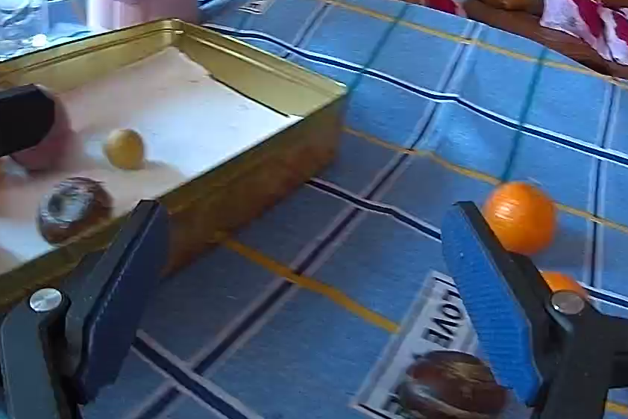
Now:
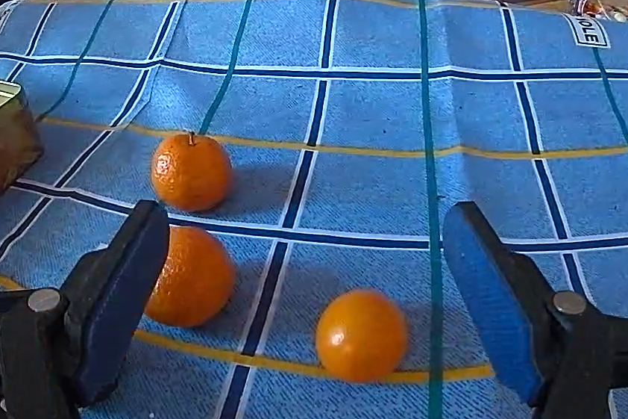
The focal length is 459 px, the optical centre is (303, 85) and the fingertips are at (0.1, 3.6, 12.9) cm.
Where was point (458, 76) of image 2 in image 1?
out of view
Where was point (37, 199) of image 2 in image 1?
[345, 206]
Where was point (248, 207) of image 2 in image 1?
[557, 261]
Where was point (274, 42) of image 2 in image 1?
[561, 112]
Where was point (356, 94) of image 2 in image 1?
[625, 179]
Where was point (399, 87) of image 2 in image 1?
out of view
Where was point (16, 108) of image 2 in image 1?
[337, 109]
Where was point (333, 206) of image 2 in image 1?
[620, 275]
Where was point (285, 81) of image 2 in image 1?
[568, 151]
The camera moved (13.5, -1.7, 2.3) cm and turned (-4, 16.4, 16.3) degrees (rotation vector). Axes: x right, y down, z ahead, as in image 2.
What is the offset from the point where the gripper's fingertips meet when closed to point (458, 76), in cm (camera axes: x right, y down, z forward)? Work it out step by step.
In image 1: out of view, so can't triangulate
Depth ≈ 33.6 cm
Right of the camera ≈ 11.8 cm
Down from the camera ≈ -0.7 cm
Offset = (right, down, depth) − fingertips = (11.8, -0.7, 33.6) − (0.1, 3.6, 12.9) = (11.7, -4.3, 20.7) cm
Between the fingers? no
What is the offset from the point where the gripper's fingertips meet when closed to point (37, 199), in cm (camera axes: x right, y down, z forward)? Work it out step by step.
In image 1: (345, 206)
Lens distortion: too large to triangulate
Depth ≈ 25.3 cm
Right of the camera ≈ -17.1 cm
Down from the camera ≈ 7.3 cm
Offset = (right, down, depth) − fingertips = (-17.1, 7.3, 25.3) − (0.1, 3.6, 12.9) = (-17.2, 3.7, 12.4) cm
Between the fingers? no
